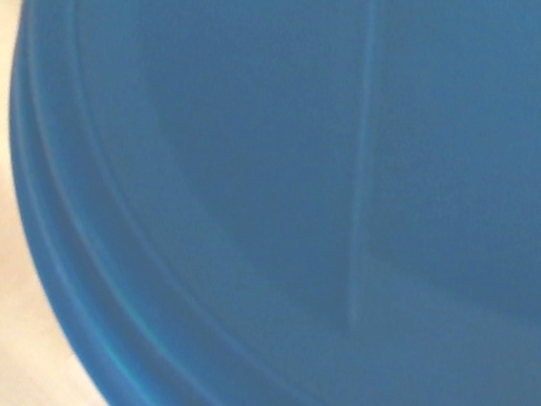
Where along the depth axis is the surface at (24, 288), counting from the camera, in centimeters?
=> 42.3 centimetres.
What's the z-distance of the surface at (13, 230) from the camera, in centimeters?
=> 41.8 centimetres.
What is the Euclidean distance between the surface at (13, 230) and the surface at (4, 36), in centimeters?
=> 9.2 centimetres.
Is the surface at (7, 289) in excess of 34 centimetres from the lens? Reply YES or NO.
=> YES.
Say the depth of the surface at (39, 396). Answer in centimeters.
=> 43.1 centimetres.
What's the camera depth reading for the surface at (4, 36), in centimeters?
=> 40.3 centimetres.
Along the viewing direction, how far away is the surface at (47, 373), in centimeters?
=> 42.9 centimetres.
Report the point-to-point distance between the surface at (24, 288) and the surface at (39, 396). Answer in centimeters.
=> 5.6 centimetres.
